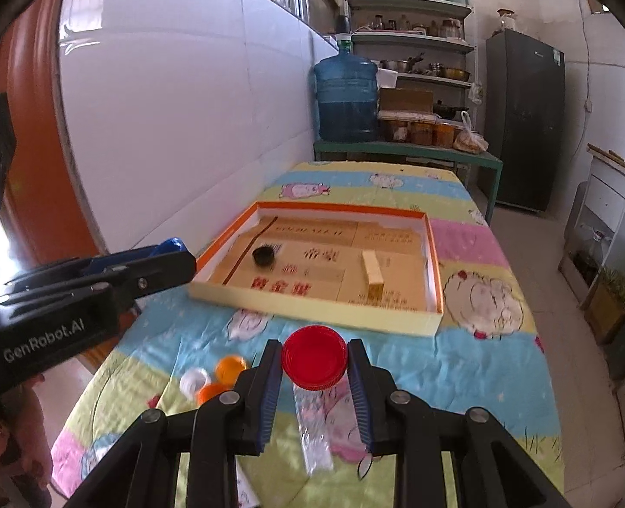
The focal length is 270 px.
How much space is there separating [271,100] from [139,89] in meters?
0.454

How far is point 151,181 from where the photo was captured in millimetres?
315

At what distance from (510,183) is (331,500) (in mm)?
2257

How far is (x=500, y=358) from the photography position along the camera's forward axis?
0.206 m

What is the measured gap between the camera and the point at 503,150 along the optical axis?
1.492m

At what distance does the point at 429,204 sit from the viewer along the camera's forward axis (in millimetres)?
510

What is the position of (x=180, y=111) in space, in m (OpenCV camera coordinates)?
(-0.210, -0.233, 0.342)

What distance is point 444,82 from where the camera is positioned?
61.18 inches

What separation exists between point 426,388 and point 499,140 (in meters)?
2.094

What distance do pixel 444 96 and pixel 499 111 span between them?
0.523 meters

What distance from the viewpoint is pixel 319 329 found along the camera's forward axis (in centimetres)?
12.0

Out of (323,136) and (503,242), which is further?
(503,242)

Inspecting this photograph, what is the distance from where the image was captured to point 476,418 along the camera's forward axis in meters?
0.057

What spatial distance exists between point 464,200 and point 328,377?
22.56 inches

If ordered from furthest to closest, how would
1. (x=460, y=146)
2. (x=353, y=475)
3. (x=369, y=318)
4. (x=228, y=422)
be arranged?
(x=460, y=146), (x=369, y=318), (x=353, y=475), (x=228, y=422)

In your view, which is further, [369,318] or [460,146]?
[460,146]

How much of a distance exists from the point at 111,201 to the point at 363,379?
335 millimetres

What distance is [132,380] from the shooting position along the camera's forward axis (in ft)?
0.698

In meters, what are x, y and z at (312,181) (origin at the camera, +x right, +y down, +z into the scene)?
(-0.001, -0.183, 0.653)

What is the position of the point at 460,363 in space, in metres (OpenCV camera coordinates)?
(0.143, 0.102, 0.209)

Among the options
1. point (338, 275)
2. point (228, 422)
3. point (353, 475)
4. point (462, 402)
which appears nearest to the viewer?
point (228, 422)

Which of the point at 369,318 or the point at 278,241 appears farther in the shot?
the point at 278,241

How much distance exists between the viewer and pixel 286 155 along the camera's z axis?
2.583 feet
